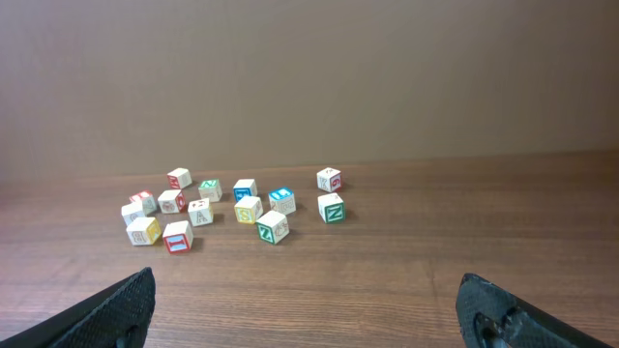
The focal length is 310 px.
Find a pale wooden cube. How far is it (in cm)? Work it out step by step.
Position in the image: (142, 230)
Edge pixels: (144, 217), (144, 245)
Size in pixels = 245 - 217 = 28 px
Actual size: about 3.9 cm
Depth = focal length * actual size / size in pixels = 310 * 3.9 / 28 = 43.2 cm
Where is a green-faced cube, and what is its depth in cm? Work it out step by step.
Position in the image: (332, 211)
Edge pixels: (329, 194), (334, 222)
Size in pixels = sqrt((334 - 329)^2 + (222 - 194)^2) = 28 px
Actual size: about 4.0 cm
Depth = focal length * actual size / size in pixels = 310 * 4.0 / 28 = 44.3 cm
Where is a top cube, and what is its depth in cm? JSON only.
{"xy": [330, 175], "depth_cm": 52.3}
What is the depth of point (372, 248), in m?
0.39
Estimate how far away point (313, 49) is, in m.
0.55
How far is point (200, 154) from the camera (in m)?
0.68
